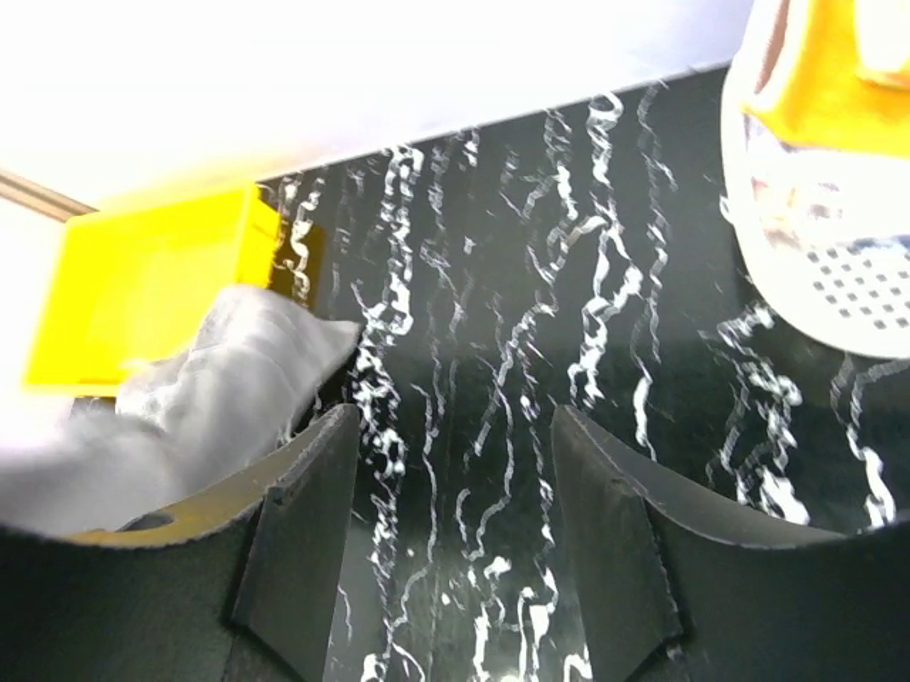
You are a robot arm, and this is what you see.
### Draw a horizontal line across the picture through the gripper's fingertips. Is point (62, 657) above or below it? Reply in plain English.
Point (62, 657) appears below the gripper's fingertips in the picture.

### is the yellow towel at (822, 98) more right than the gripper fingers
yes

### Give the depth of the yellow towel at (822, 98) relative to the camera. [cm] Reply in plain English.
The yellow towel at (822, 98) sits 29.5 cm from the camera.

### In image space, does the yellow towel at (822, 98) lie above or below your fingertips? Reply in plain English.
The yellow towel at (822, 98) appears above the fingertips in the image.

